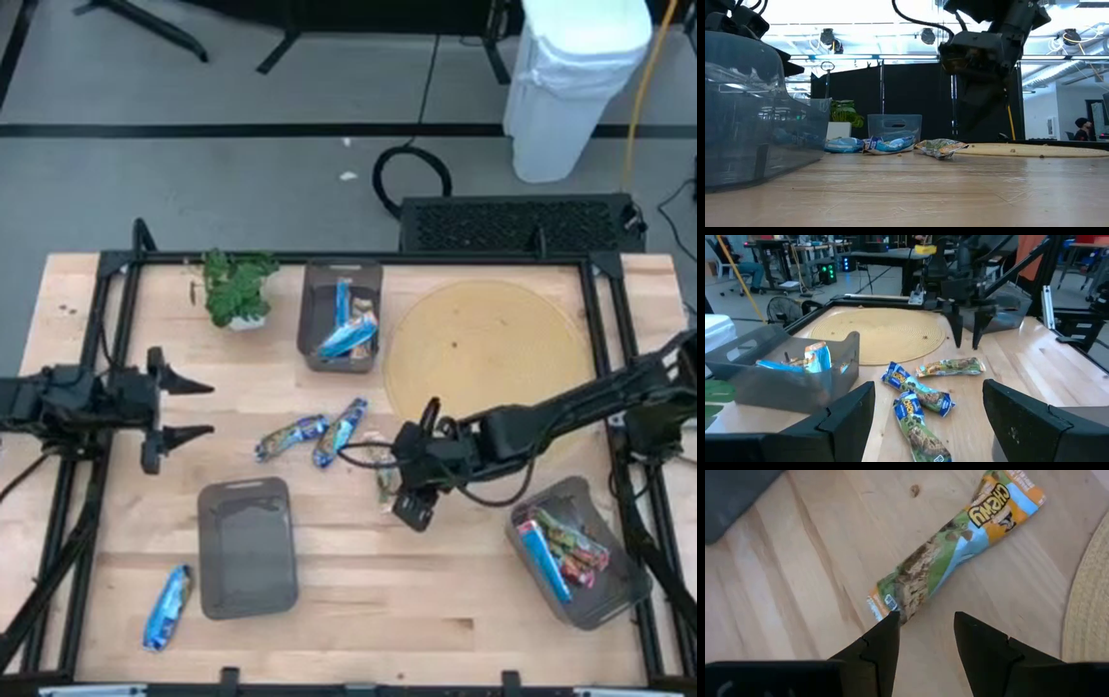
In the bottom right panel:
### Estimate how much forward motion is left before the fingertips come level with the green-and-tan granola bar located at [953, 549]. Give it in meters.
0.024 m forward.

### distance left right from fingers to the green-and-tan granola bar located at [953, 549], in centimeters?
Estimate: 1.7 cm right.

